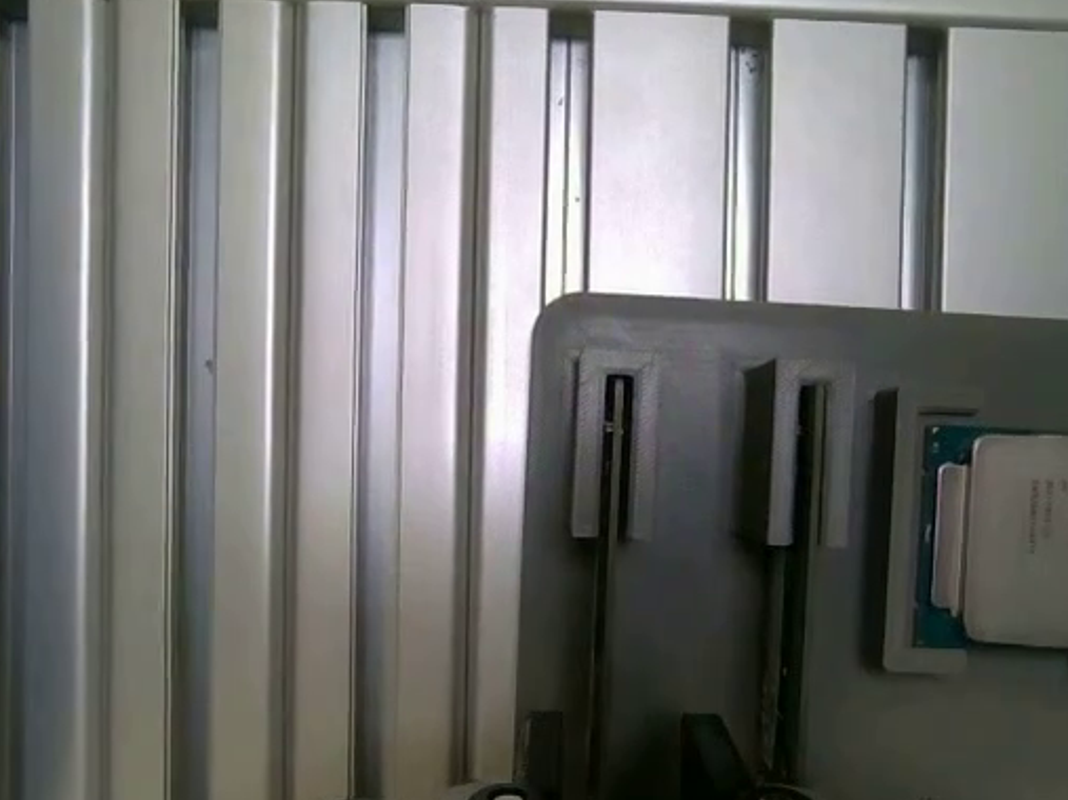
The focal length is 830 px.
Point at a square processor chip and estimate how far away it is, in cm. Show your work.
Pixel: (1047, 537)
Endpoints: (1042, 648), (1051, 435)
Span in pixels = sqrt((1051 - 1042)^2 + (648 - 435)^2) = 213 px
Real span: about 4.3 cm
Depth = focal length * real span / span in pixels = 830 * 4.3 / 213 = 16.8 cm
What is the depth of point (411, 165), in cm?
18.1
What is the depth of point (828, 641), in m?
0.176
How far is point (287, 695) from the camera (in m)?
0.181
